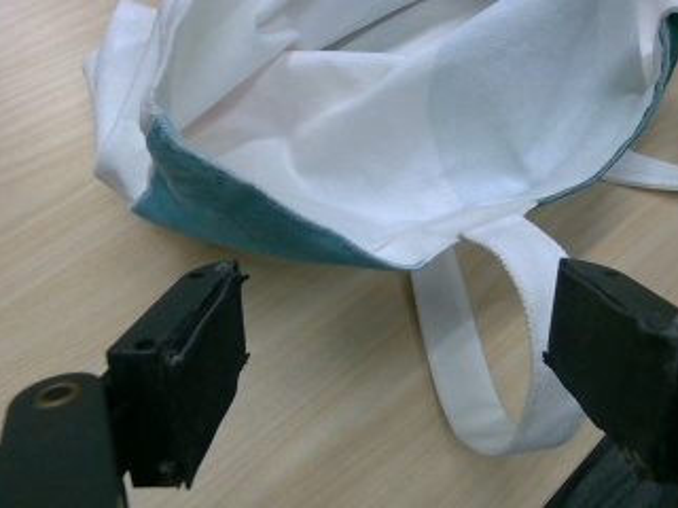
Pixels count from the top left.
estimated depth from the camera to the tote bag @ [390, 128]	0.195 m
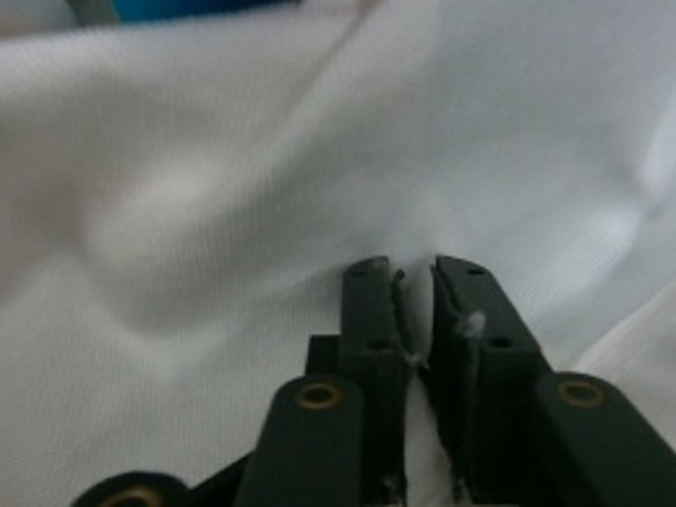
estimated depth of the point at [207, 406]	0.095 m
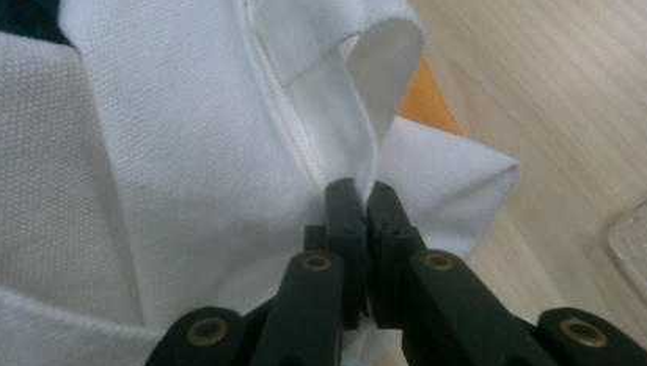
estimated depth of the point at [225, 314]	0.060 m
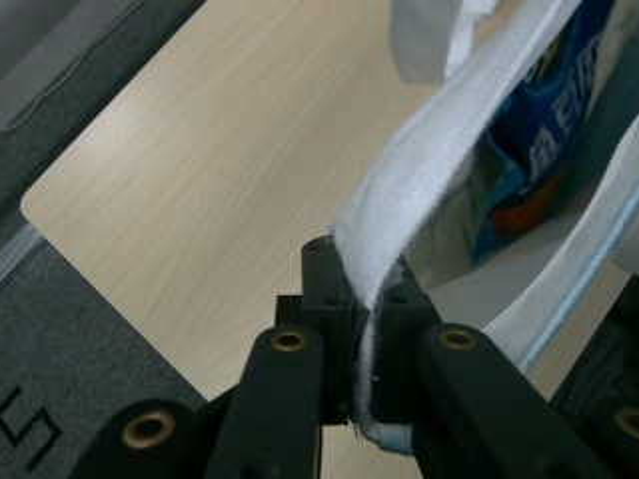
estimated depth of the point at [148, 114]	0.540 m
